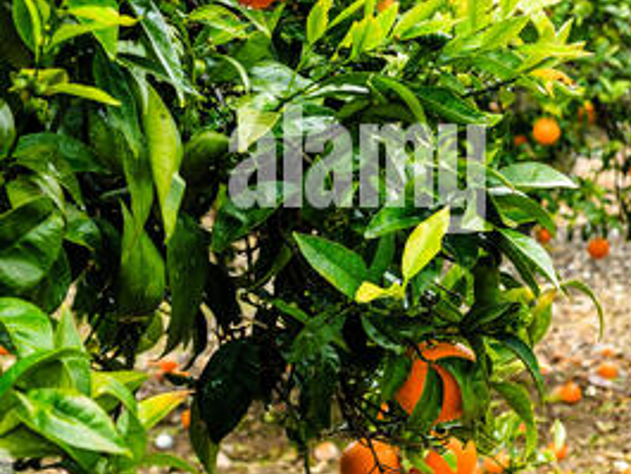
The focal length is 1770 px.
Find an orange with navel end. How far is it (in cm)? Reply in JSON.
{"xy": [446, 379], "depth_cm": 161.9}
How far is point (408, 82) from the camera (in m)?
1.543
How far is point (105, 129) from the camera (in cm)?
148.1
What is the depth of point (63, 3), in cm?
137.1
